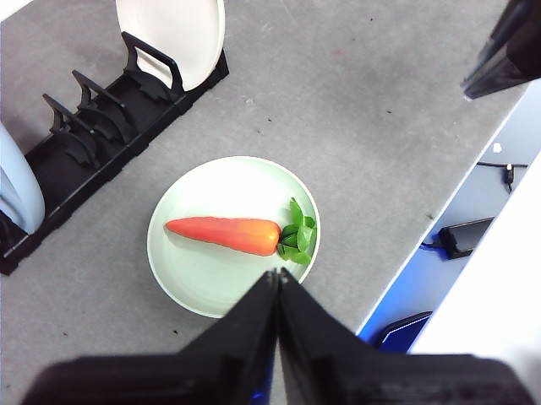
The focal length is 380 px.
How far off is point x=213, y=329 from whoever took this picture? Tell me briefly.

In camera coordinates, point x=213, y=329 has a depth of 8.8 cm.

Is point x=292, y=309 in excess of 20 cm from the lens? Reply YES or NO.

NO

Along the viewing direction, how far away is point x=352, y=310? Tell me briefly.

The z-distance from the camera to point x=352, y=310 is 41.4 cm.

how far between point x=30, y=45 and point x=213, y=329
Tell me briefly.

Point x=213, y=329 lies at a distance from point x=30, y=45 of about 74.5 cm.

